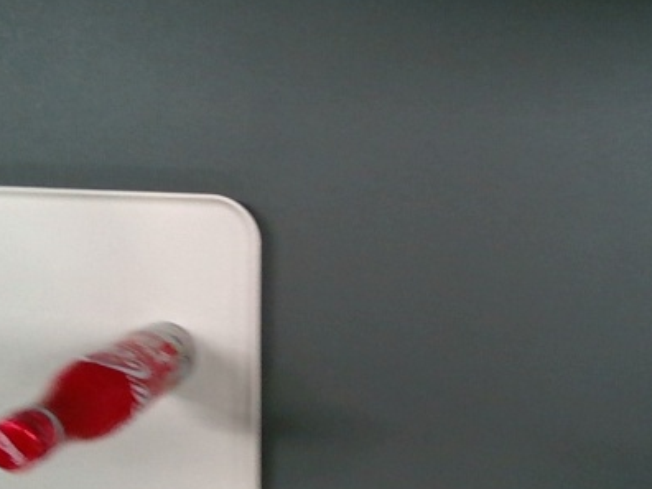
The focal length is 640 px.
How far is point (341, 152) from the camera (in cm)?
46.7
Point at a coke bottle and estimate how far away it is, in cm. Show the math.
Pixel: (111, 382)
Opposite edges: (69, 365), (113, 431)
Size in pixels = sqrt((113 - 69)^2 + (431 - 365)^2) = 79 px
Real size ≈ 4.6 cm
Depth = focal length * real size / size in pixels = 640 * 4.6 / 79 = 37.3 cm
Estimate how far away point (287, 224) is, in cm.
47.5
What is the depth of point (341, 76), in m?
0.459
